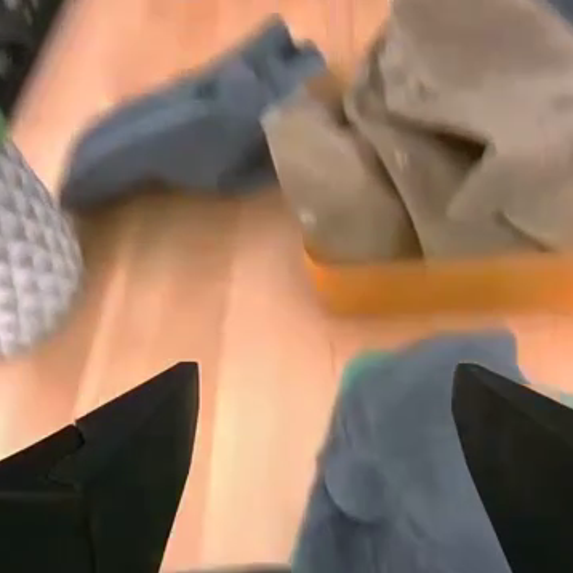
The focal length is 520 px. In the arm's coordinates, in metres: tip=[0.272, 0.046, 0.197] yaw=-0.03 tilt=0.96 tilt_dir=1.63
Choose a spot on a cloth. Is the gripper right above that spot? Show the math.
Cloth: pixel (482, 135)
Where the gripper would land: (349, 538)
Error right in the image ≈ 0.081 m
Error up in the image ≈ 0.167 m
Image right, in the arm's axes = (cos(yaw), sin(yaw)) = (cos(-0.03), sin(-0.03)) = (1.000, -0.030)
Image up, in the arm's axes = (-sin(yaw), cos(yaw)) = (0.030, 1.000)
Move = error right · image right + error up · image up = 0.081 · (1.000, -0.030) + 0.167 · (0.030, 1.000) = (0.086, 0.165) m
New position = tip + move = (0.272, 0.046) + (0.086, 0.165) = (0.358, 0.211) m
Length of the move = √(0.086² + 0.165²) = 0.186 m
Lined up (within 0.02 m)? 0.186 ≥ 0.02, so no
